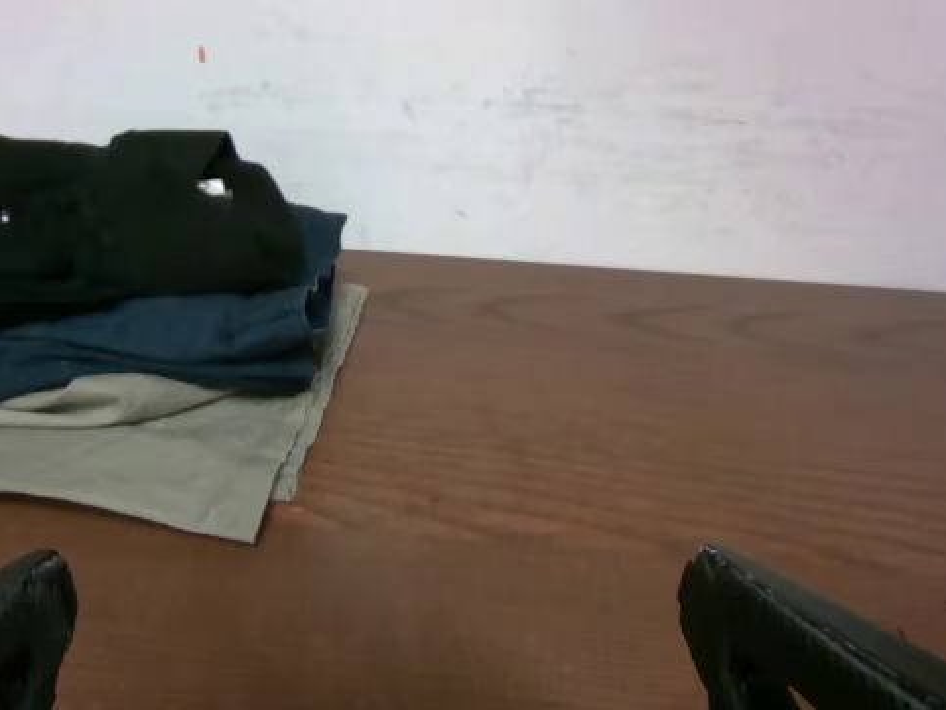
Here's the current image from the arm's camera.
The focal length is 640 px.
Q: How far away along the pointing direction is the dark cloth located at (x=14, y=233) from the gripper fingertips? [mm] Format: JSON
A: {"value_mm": 267}
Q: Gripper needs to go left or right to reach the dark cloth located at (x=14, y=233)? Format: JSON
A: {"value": "left"}
